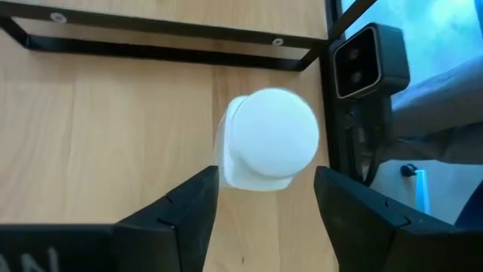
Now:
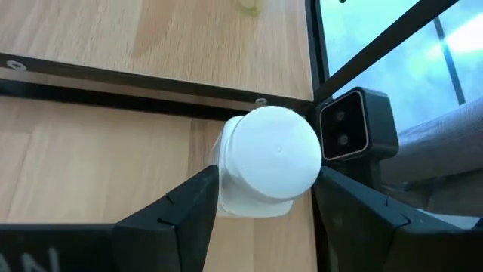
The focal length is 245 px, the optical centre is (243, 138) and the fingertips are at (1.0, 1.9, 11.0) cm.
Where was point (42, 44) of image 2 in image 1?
out of view
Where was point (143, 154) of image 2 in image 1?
[171, 103]
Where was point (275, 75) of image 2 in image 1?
[290, 13]
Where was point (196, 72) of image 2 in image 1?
[216, 14]
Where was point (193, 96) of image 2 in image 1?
[212, 40]
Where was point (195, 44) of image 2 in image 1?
out of view
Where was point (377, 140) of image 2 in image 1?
[389, 74]
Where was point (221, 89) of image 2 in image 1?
[239, 31]
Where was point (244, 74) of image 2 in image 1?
[261, 13]
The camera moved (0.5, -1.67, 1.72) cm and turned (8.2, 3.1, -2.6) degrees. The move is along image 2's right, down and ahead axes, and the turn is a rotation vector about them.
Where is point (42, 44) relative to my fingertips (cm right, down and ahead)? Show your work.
In image 1: out of view, so can't triangulate
Depth: about 12.5 cm
Right of the camera: about -10.4 cm
Down from the camera: about -4.9 cm
From the fingertips = (right, down, depth) - fingertips = (-10.4, -4.9, 12.5) - (1.0, 1.9, 11.0) = (-11.4, -6.8, 1.5) cm
Would closing now pinch that exact spot? no
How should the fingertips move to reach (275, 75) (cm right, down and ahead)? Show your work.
In image 1: (290, 13)
Lens distortion: small, but the point shifts too little to triangulate reliably
Depth: about 16.3 cm
Right of the camera = (x - centre x) * depth / focal length = (275 - 243) * 16.3 / 245 = 2.1 cm
Down from the camera = (y - centre y) * depth / focal length = (75 - 138) * 16.3 / 245 = -4.2 cm
From the fingertips = (right, down, depth) - fingertips = (2.1, -4.2, 16.3) - (1.0, 1.9, 11.0) = (1.1, -6.1, 5.3) cm
Would closing now pinch that exact spot? no
